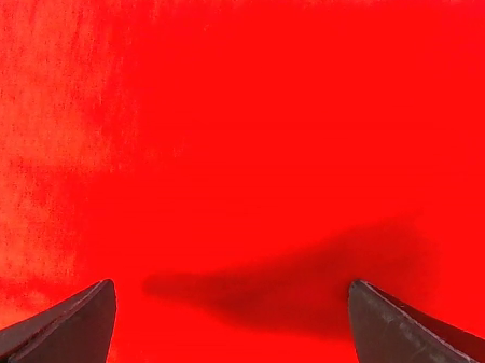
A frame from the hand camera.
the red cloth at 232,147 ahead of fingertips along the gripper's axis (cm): 3.2
